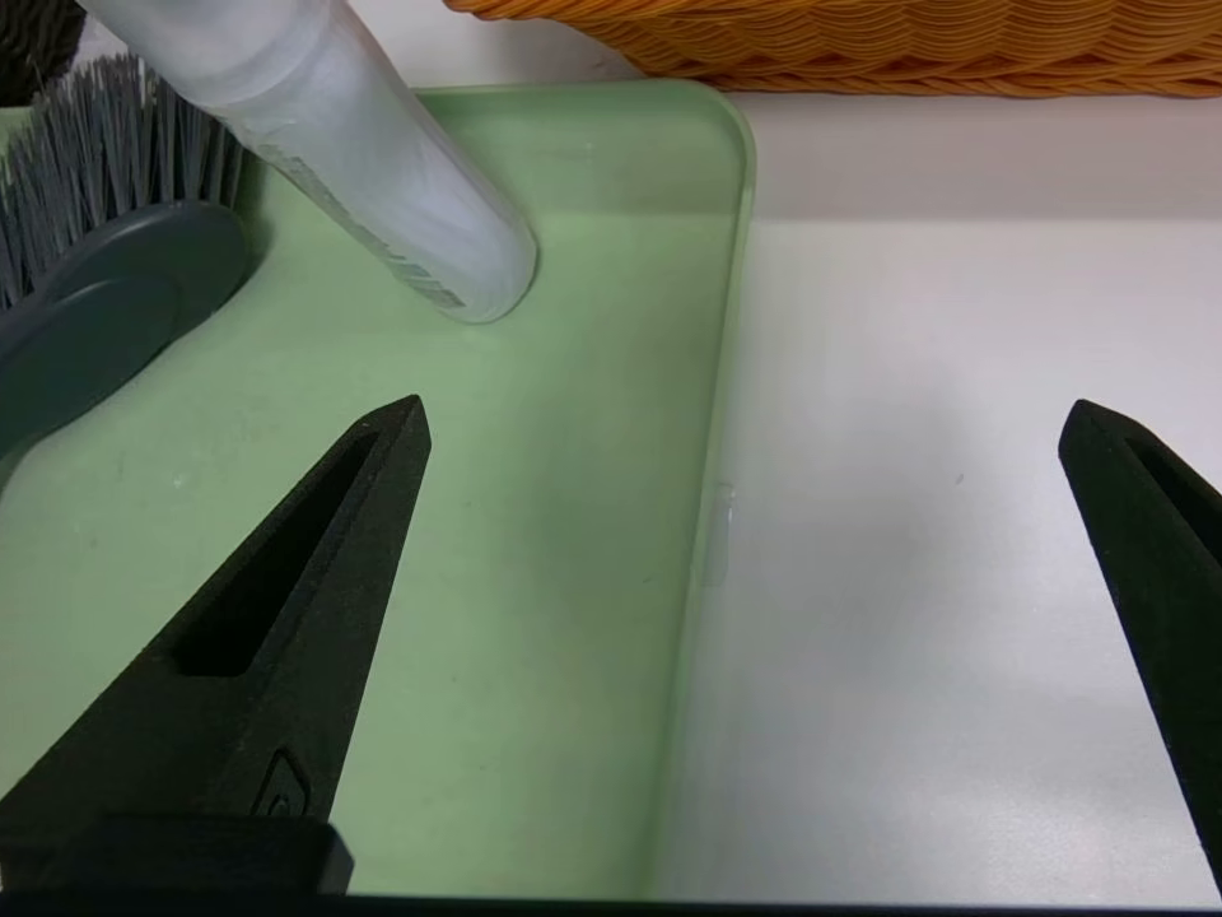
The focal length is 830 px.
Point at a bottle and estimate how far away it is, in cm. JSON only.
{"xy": [275, 61], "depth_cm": 16.1}
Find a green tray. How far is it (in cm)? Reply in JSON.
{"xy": [502, 781], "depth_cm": 23.4}
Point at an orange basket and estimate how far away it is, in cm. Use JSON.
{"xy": [784, 46], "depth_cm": 23.4}
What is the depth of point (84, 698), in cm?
27.5
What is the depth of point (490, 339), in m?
0.271
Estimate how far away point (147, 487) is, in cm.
29.0
